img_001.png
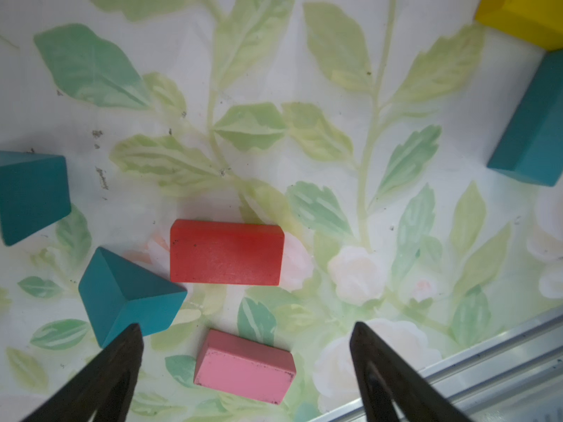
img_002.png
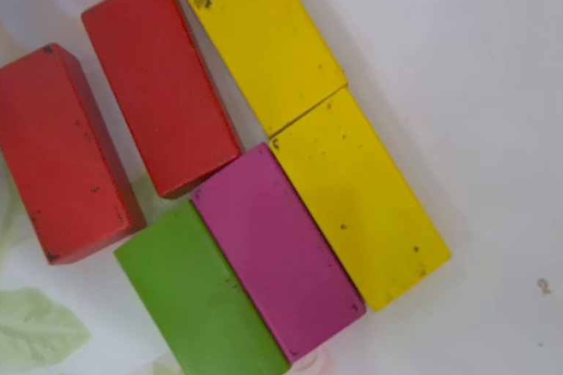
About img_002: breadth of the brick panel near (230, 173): 1.1 inches
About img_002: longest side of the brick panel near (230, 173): 2.3 inches
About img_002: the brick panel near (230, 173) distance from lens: 6.1 inches
